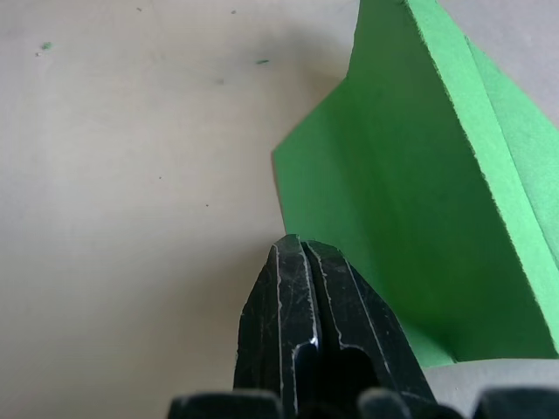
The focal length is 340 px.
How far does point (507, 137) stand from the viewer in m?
0.079

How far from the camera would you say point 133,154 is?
0.119 metres

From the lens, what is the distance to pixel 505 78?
93mm

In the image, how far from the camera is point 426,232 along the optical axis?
8.6 centimetres

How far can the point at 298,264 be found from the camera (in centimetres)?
7.6

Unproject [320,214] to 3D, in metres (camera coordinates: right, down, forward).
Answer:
(0.013, 0.002, 0.107)

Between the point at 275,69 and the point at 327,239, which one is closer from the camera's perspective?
the point at 327,239

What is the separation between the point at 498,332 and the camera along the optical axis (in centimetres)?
7.1

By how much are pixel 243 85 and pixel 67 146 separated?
67 millimetres

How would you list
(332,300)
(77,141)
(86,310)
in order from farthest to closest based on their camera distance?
(77,141), (86,310), (332,300)

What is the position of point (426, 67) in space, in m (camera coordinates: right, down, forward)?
(0.033, -0.031, 0.076)

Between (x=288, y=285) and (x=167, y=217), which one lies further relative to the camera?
(x=167, y=217)

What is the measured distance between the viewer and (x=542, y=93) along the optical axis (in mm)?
136

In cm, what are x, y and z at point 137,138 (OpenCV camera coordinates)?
(-5.1, -2.5, 12.2)

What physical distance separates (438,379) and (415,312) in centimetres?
1.9

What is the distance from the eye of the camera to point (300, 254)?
0.264 ft

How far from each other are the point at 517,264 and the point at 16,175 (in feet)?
0.476

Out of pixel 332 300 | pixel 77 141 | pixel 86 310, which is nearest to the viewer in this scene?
pixel 332 300

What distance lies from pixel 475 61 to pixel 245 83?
3.17 inches

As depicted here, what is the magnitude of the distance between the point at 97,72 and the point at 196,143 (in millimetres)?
53

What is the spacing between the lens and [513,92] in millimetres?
91

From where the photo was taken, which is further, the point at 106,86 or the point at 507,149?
the point at 106,86

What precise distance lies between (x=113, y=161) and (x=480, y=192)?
0.364ft
